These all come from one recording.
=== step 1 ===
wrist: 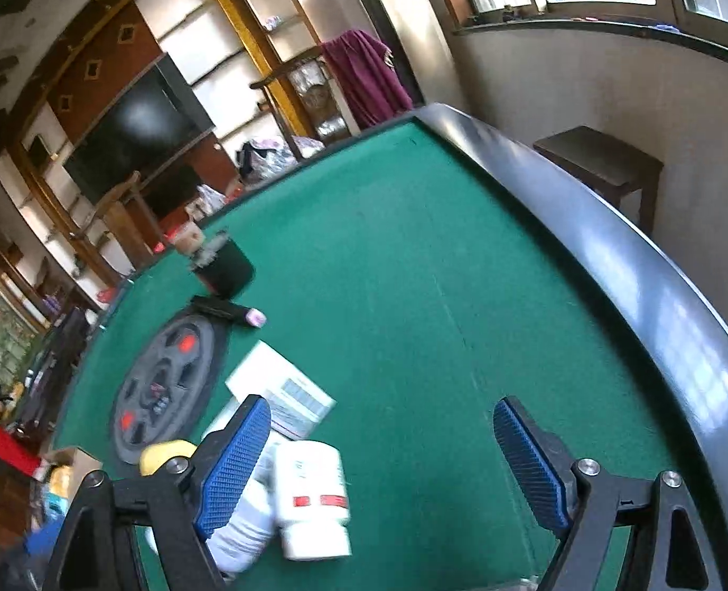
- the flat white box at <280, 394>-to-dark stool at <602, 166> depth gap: 0.501 m
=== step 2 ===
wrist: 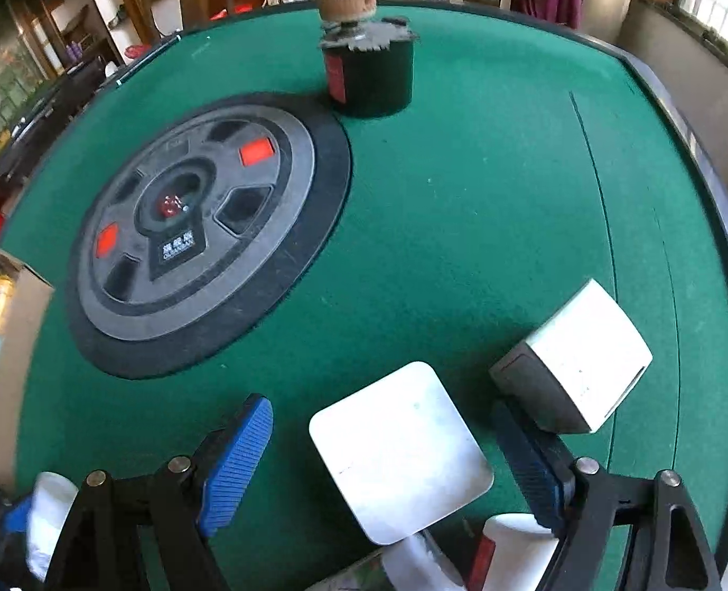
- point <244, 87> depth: 0.237 m
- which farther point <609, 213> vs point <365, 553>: point <609, 213>
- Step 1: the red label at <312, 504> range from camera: 0.120 m
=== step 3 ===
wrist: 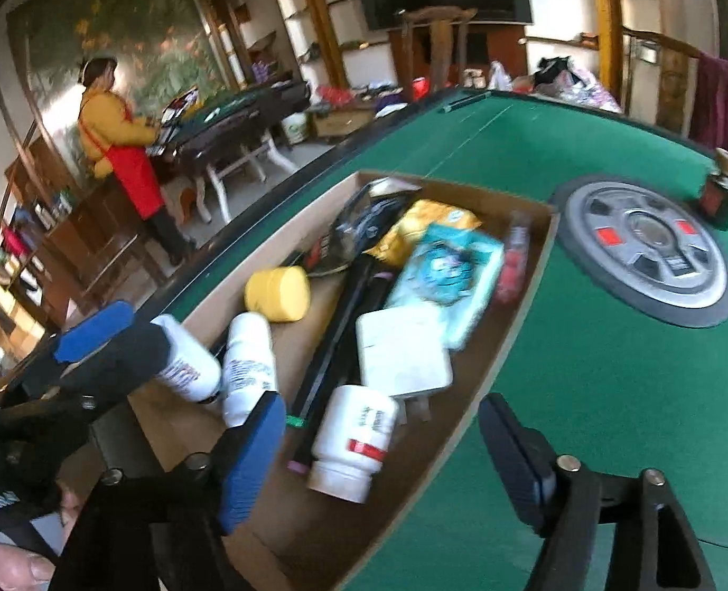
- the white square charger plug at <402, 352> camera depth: 0.167 m
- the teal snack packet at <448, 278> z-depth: 0.197 m
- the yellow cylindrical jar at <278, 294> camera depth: 0.213 m
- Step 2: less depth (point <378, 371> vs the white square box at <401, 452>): the white square box at <401, 452>
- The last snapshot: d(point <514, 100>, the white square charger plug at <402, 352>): 0.637 m
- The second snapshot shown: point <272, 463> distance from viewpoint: 0.116 m
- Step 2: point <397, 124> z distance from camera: 0.190 m
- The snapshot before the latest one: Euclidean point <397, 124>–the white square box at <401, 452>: 0.187 m
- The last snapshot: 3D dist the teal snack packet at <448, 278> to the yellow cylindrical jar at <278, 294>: 0.111 m
